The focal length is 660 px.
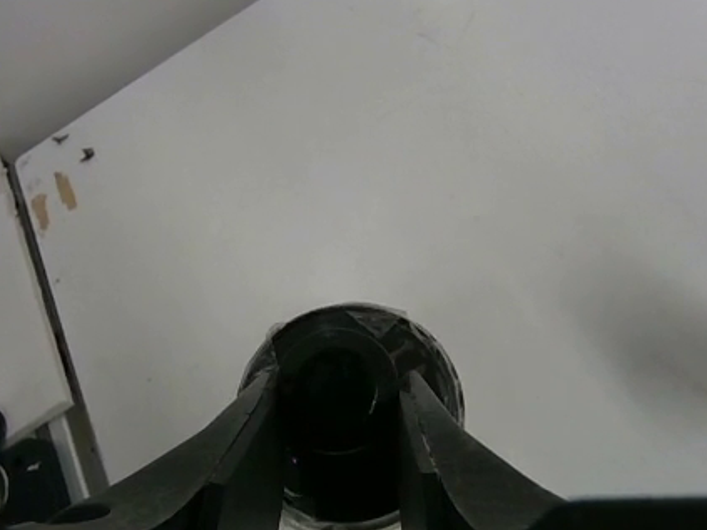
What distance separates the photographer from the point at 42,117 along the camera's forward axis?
0.42 meters

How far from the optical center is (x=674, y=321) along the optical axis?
0.838 feet

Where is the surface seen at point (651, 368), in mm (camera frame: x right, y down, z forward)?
(115, 40, 251)

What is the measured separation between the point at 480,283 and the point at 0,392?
0.811 ft

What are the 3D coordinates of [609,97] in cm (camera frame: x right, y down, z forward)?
(11.7, -7.6, 30.2)

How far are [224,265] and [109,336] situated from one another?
0.07m

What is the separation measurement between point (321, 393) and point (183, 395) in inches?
7.66

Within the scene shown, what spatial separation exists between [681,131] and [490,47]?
10.1 centimetres

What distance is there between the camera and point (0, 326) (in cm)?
35.2

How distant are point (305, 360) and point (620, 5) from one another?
27.1 centimetres

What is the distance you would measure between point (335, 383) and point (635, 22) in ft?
0.87

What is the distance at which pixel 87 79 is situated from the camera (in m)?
0.41

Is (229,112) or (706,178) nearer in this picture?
(706,178)

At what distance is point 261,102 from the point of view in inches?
14.41

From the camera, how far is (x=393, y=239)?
1.011 feet

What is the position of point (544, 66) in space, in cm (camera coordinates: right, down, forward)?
(9.1, -9.5, 31.9)

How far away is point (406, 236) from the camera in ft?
1.00

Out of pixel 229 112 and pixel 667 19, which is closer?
pixel 667 19

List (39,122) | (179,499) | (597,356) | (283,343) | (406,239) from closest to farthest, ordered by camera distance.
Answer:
(179,499) < (283,343) < (597,356) < (406,239) < (39,122)

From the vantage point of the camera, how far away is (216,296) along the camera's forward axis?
0.33 meters

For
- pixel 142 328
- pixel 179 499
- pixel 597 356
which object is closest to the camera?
pixel 179 499

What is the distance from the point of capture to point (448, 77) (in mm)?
334

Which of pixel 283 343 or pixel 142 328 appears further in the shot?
pixel 142 328
